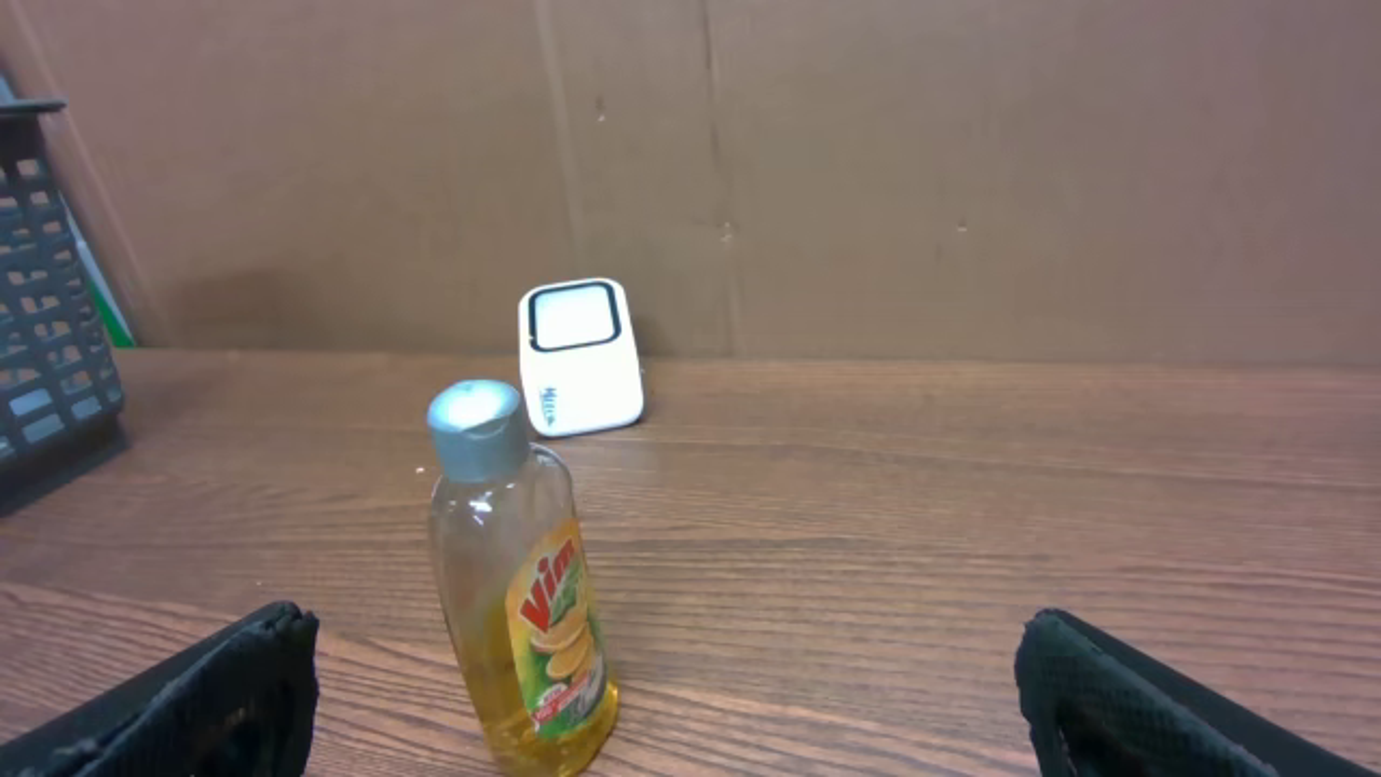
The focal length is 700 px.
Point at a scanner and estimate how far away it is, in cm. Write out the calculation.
Position in the image: (579, 357)
Endpoints: (521, 367), (638, 346)
Span in the image = sqrt((638 - 521)^2 + (367 - 346)^2) = 119 px
Actual span ≈ 9.0 cm
Distance from the camera = focal length * actual span / span in the image = 700 * 9.0 / 119 = 52.9 cm
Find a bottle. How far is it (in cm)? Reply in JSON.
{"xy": [525, 583], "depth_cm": 24.3}
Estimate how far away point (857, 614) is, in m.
0.347
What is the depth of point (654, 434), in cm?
53.7
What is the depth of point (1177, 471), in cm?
42.4
